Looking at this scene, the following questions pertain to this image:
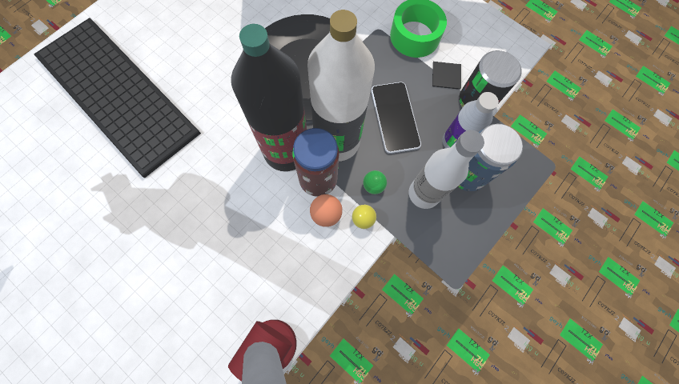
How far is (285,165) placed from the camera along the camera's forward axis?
2.104 feet

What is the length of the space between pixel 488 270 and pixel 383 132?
0.810 metres

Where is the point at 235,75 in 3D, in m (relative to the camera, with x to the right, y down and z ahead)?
(-0.129, -0.143, 0.443)

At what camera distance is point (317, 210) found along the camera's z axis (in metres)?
0.601

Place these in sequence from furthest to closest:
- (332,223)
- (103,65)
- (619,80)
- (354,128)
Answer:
1. (619,80)
2. (103,65)
3. (332,223)
4. (354,128)

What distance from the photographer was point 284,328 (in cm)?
56.4

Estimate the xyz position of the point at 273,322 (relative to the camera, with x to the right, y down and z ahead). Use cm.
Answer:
(-10.4, 20.6, 56.6)

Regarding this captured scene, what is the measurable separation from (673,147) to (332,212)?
156.2cm

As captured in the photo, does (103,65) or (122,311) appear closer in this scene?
(122,311)

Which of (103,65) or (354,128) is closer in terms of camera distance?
(354,128)

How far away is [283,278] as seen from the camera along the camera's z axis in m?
0.619

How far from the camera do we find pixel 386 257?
1.257m

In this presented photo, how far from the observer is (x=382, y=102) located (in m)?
0.710

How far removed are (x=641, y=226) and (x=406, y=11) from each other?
4.035 ft

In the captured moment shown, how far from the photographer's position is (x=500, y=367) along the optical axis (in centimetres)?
116.7

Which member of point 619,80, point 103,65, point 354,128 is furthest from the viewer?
point 619,80

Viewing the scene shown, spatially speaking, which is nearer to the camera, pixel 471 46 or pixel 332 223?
pixel 332 223

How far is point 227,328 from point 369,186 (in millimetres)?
337

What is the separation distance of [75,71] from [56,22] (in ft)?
3.716

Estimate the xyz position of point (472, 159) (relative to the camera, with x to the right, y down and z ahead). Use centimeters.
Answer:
(21.2, -5.2, 57.3)

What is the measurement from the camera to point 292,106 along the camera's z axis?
0.474m

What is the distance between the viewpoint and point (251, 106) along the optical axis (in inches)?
17.76

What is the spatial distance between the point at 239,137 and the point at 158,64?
23.6 cm
